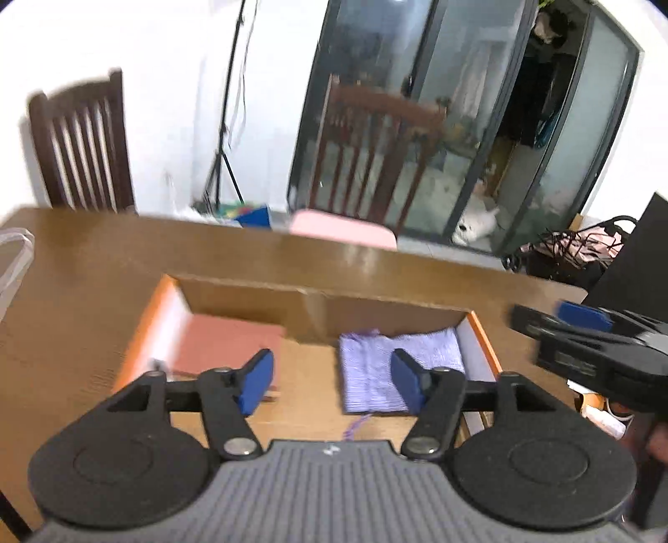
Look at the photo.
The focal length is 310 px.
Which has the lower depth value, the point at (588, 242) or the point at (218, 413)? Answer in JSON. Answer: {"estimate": "point at (218, 413)"}
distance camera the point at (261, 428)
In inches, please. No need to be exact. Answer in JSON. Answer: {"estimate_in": 10}
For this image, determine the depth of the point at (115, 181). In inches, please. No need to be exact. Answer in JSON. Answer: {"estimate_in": 29}
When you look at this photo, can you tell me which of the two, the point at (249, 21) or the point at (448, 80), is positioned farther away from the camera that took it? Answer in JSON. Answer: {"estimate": "point at (448, 80)"}
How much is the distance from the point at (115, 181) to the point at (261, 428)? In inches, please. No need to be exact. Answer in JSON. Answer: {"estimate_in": 35}
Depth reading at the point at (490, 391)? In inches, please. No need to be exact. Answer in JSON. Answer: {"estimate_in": 3}
